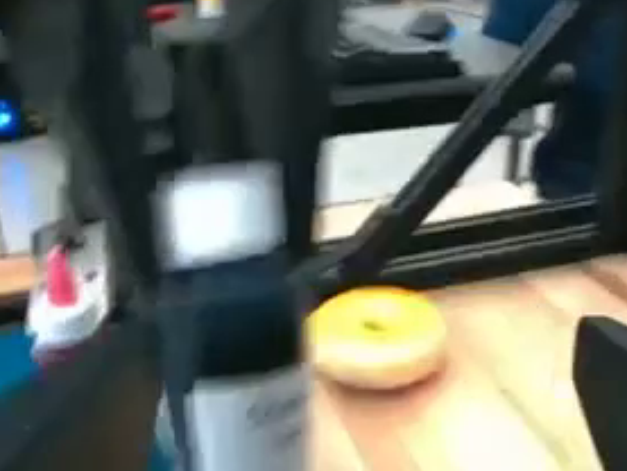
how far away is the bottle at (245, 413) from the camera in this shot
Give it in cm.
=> 12.9cm.
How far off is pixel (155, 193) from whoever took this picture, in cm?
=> 13.2cm.
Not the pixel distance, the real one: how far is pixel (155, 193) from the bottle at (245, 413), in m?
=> 0.042m.
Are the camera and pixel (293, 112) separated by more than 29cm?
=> No.
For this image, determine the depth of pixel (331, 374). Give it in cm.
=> 42.7cm.
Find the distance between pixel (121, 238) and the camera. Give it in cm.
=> 13.0cm.
